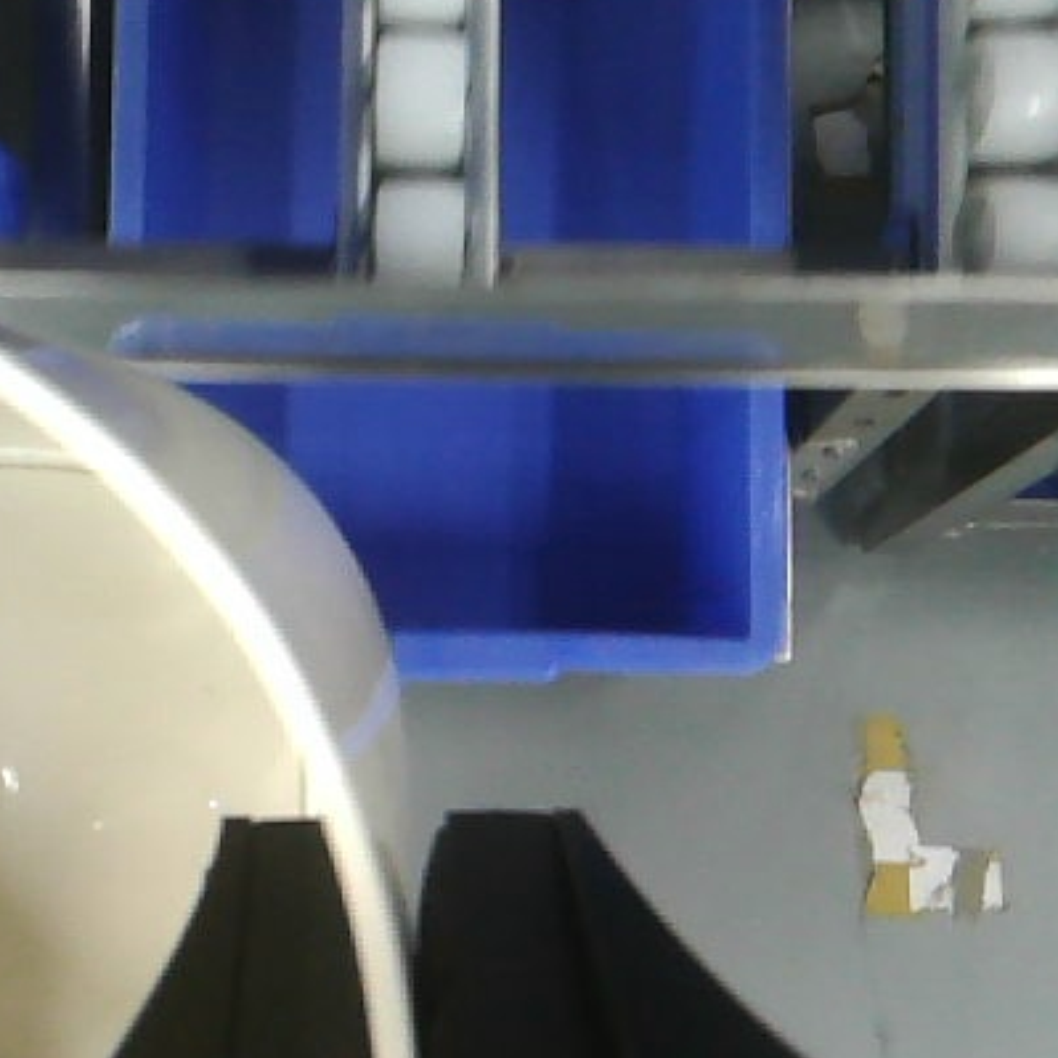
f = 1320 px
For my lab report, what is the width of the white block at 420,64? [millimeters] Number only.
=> 22
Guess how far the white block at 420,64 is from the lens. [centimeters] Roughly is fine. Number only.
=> 32
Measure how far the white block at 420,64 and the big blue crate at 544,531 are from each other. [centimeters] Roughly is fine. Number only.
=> 51
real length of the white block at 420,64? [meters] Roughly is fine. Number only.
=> 0.03
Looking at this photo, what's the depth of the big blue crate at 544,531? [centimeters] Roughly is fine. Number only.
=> 81
